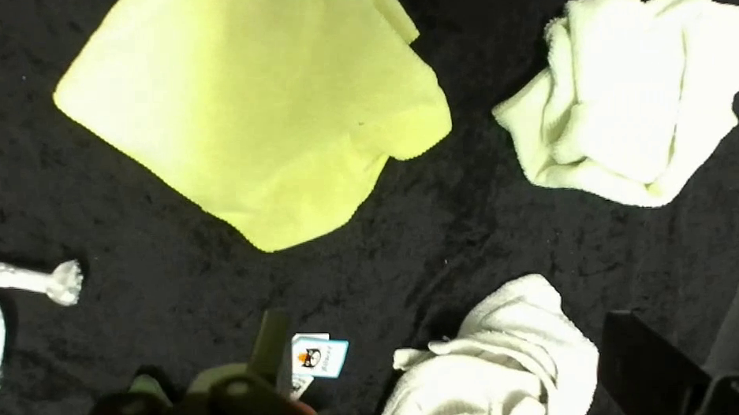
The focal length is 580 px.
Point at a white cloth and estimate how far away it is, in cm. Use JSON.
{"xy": [618, 120], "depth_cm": 34.8}
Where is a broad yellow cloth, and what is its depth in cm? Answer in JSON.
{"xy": [247, 77], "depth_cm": 31.4}
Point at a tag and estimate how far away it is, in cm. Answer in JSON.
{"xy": [317, 353], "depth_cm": 43.7}
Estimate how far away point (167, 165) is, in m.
0.333
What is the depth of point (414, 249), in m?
0.420
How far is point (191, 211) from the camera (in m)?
0.375
